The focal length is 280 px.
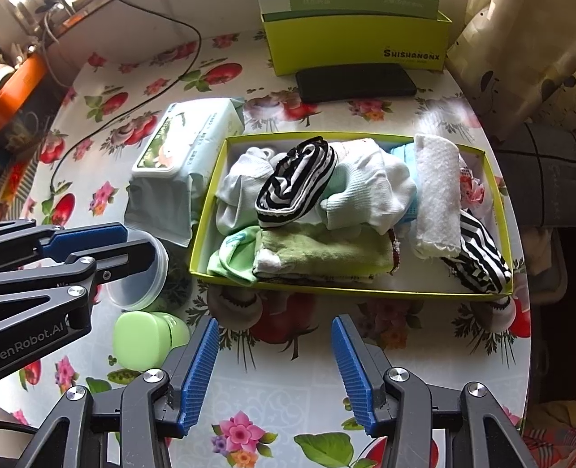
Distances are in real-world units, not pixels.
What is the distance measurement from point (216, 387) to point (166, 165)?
20.9cm

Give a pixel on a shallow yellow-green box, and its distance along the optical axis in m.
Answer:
(341, 290), 0.199 m

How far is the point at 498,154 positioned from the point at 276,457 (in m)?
0.619

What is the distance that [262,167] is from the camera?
0.789ft

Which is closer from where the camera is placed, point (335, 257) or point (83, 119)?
point (335, 257)

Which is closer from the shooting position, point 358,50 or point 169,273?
point 169,273

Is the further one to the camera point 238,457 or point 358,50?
point 358,50

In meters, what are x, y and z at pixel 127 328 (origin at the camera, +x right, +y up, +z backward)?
(-0.127, -0.074, -0.183)

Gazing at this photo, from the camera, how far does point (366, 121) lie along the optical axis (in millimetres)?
308

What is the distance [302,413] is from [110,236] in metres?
0.199

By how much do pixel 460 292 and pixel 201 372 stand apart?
223 millimetres

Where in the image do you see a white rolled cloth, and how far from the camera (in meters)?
(435, 197), 0.196 meters

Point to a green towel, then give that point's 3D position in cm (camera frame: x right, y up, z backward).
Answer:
(319, 251), at (2.2, -1.2, -19.6)

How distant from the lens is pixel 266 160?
25.6 cm

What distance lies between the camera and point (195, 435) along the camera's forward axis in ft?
0.634

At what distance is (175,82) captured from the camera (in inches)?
16.43

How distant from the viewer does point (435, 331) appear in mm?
204

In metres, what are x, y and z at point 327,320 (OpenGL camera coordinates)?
(0.034, -0.073, -0.224)

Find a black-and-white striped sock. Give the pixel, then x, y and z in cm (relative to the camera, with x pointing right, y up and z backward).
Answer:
[296, 184], at (0.7, 3.6, -19.8)

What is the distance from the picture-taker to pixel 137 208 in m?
0.258

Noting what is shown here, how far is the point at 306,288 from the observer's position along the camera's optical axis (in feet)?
0.665
